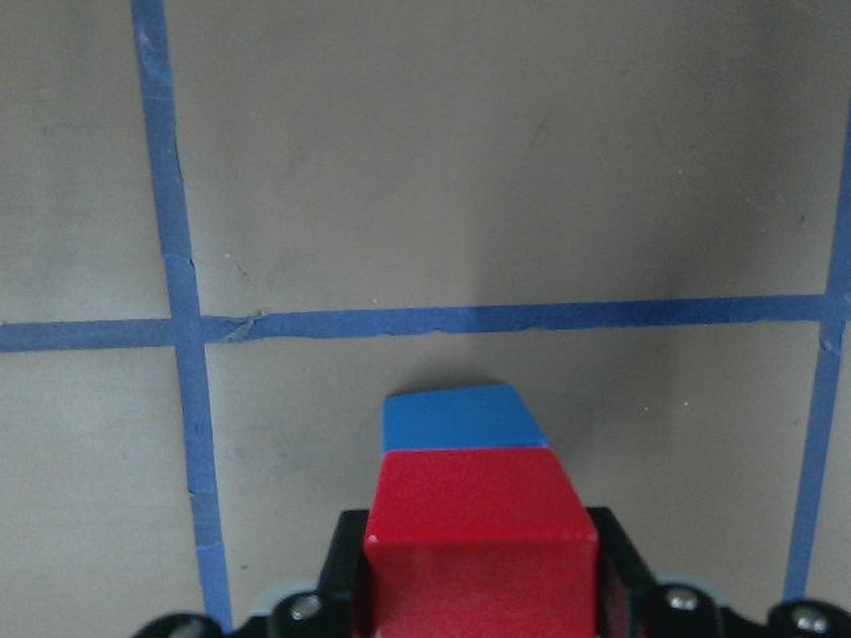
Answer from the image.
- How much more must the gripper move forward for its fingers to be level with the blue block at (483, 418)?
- That'd be 41 millimeters.
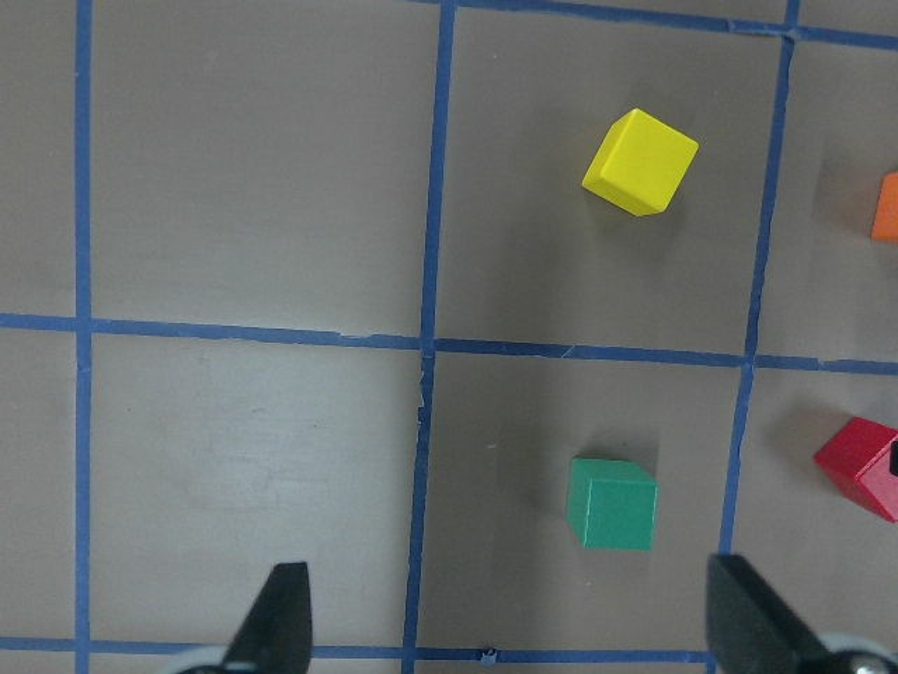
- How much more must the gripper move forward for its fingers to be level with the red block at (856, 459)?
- That'd be 302 millimeters.
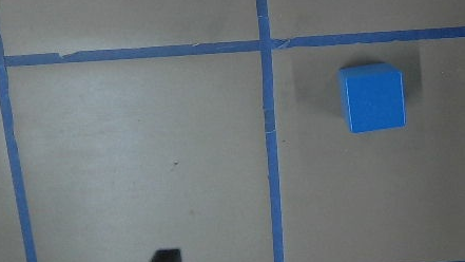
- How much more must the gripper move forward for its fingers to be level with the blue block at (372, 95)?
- That'd be 258 millimeters.
